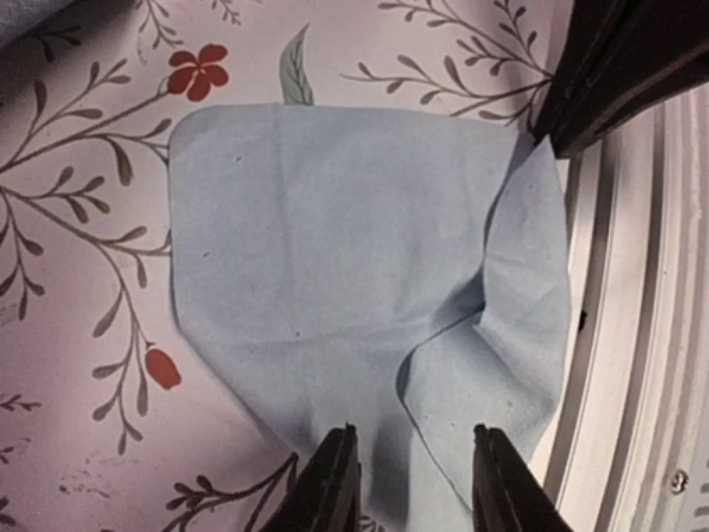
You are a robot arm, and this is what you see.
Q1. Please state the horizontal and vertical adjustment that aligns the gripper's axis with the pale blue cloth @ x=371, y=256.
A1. Left by 12 millimeters, then up by 22 millimeters.

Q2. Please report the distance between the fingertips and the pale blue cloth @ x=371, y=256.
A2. 51 millimeters.

